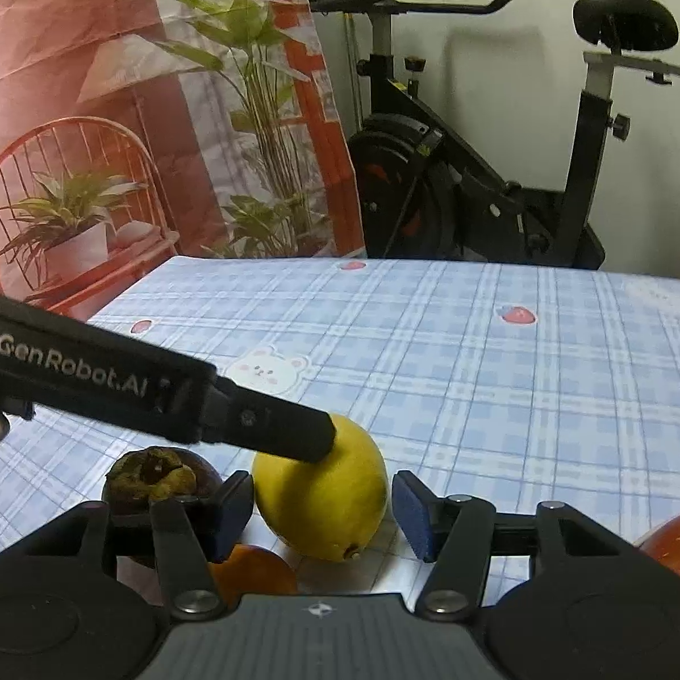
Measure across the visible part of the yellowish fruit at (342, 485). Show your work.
Physical span: about 4.4 cm
Edges: (267, 524), (384, 464)
Apparent span = sqrt((384 - 267)^2 + (524 - 464)^2) = 131 px
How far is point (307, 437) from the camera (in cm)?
13.0
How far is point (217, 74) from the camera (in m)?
0.756
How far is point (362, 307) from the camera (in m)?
0.338
